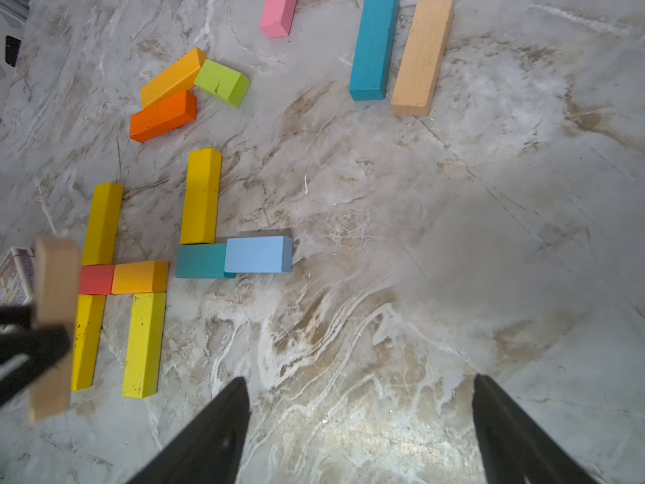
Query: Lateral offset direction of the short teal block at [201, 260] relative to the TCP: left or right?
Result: The answer is left.
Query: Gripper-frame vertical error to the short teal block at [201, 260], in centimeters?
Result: Move the gripper 5.0 cm down.
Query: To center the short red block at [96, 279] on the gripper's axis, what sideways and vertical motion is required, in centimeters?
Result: The sideways and vertical offset from the gripper's axis to the short red block at [96, 279] is 29.0 cm to the left and 9.2 cm down.
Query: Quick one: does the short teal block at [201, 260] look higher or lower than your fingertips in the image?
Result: In the image, the short teal block at [201, 260] appears higher than the fingertips.
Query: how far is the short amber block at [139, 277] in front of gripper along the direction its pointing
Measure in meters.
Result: Around 0.170 m forward.
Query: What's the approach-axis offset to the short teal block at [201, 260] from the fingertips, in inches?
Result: Approximately 6.2 in.
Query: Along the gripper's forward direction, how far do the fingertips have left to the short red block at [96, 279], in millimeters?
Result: 186 mm ahead.
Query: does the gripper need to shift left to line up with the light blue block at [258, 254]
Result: yes
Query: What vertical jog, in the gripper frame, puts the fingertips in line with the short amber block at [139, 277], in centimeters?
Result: Move the gripper 7.7 cm down.
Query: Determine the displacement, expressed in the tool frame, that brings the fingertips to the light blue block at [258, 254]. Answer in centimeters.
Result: It's 9.0 cm to the left, 3.6 cm down and 14.3 cm forward in the gripper's frame.
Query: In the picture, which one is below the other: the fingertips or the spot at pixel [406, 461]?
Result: The spot at pixel [406, 461] appears below the fingertips in the picture.
